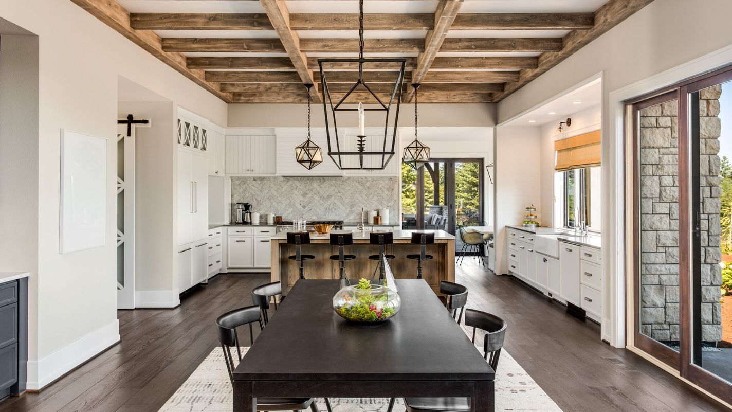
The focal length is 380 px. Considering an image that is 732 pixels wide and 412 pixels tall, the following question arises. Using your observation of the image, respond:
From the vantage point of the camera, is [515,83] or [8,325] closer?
[8,325]

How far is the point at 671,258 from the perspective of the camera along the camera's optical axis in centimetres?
311

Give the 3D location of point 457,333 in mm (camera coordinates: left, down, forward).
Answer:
(-462, 641, 1916)

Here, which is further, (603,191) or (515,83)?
(515,83)

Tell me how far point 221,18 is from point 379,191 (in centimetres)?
445

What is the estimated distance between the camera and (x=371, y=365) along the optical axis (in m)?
1.53

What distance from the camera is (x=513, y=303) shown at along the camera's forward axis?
5.04 metres

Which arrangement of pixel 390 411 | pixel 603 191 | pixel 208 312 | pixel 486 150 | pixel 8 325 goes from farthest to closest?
pixel 486 150
pixel 208 312
pixel 603 191
pixel 8 325
pixel 390 411

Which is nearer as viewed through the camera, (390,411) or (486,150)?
(390,411)

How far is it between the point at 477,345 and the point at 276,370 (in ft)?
8.56

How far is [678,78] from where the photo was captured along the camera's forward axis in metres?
2.86

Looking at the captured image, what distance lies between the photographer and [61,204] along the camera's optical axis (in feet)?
9.84

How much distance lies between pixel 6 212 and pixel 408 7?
145 inches

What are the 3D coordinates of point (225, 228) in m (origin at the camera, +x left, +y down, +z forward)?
(2.55, 0.40, 6.94)

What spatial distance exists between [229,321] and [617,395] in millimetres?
2679

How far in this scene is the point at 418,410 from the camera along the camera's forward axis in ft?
5.92

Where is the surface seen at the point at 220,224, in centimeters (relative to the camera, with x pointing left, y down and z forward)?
(269, 34, 706)

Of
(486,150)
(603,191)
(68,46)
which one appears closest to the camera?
(68,46)

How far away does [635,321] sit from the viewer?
3.47 m

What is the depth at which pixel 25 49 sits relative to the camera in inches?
111

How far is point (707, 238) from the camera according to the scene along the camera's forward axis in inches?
107

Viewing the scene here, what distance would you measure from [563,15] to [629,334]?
3081 mm

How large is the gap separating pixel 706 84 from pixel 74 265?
5035mm
